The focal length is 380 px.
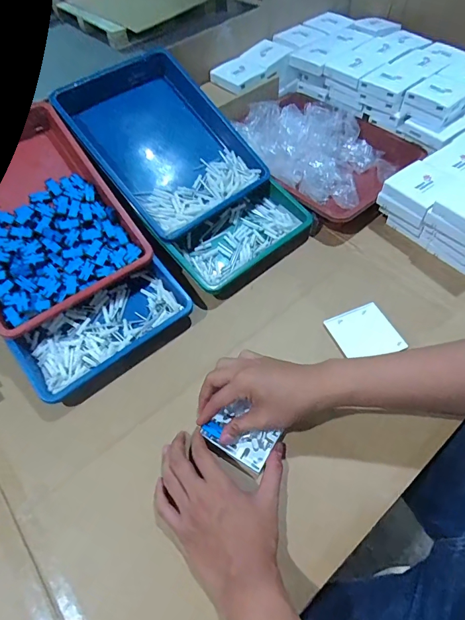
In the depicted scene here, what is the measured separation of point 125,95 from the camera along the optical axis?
0.666m

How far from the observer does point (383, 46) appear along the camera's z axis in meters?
0.753

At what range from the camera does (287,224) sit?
0.661m

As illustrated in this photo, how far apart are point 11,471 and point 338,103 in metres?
0.843

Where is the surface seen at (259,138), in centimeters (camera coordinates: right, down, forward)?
(5.1, -31.9, 70.8)

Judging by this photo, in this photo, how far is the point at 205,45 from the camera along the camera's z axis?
2.450 ft

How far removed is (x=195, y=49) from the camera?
744 mm

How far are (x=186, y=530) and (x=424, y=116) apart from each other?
75.7 centimetres

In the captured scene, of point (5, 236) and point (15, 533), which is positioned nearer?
point (15, 533)

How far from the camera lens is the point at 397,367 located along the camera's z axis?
0.401 meters

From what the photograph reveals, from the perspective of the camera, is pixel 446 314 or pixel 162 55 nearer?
pixel 446 314

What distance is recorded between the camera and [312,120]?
2.461ft

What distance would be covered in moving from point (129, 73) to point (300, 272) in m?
0.449

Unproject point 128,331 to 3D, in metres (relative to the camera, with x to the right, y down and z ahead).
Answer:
(-0.153, 0.032, 0.562)

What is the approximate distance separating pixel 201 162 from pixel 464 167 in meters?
0.435

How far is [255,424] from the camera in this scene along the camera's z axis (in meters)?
0.431

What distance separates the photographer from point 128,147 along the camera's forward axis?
655 millimetres

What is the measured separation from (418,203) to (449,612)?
1.668ft

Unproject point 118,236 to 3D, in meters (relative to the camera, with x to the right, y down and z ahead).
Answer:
(-0.175, -0.113, 0.587)

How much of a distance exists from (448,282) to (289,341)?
27.2 cm

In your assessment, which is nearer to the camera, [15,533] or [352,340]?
[15,533]

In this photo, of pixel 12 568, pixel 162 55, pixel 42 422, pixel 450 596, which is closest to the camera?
pixel 450 596

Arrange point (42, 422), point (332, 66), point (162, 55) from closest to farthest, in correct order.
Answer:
point (42, 422) < point (162, 55) < point (332, 66)
